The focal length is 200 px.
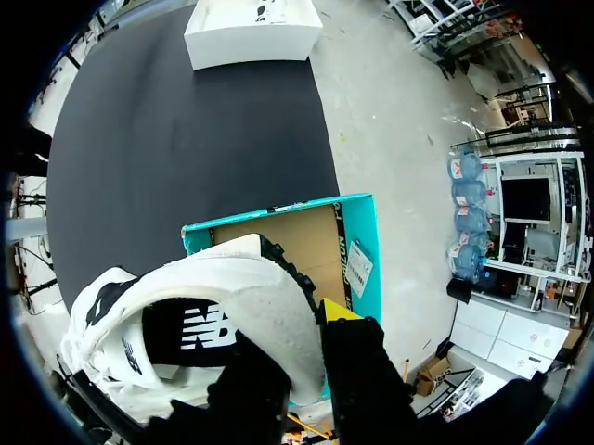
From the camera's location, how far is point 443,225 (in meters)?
1.693

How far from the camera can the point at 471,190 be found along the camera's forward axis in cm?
148.4

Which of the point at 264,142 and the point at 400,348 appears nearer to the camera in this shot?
the point at 264,142

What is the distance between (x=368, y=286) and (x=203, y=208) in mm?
362

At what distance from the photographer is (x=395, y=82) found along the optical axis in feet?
4.653

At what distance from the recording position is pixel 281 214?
40.2cm

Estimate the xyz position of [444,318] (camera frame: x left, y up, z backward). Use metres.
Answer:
(-1.739, -1.182, -1.911)

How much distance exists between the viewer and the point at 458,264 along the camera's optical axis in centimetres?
163.7

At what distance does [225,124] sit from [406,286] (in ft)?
5.833

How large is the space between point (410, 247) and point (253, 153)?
1.565 metres

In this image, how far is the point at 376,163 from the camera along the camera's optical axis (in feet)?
4.499

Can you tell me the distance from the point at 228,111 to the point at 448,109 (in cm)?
274.3

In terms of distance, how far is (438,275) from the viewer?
1.743 meters

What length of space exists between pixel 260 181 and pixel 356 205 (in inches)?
7.94

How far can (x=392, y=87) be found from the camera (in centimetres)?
140.3

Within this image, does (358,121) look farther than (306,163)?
Yes

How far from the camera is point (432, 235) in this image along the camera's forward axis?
5.370ft

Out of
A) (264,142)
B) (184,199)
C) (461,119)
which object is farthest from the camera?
(461,119)

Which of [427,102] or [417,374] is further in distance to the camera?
[417,374]

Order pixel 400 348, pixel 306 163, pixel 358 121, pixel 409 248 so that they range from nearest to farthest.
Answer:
pixel 306 163 < pixel 358 121 < pixel 409 248 < pixel 400 348

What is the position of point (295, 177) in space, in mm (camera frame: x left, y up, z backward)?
(33, 110, -412)

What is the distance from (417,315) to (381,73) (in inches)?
98.01

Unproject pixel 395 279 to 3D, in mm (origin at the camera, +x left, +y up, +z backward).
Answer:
(-727, -441, -1522)
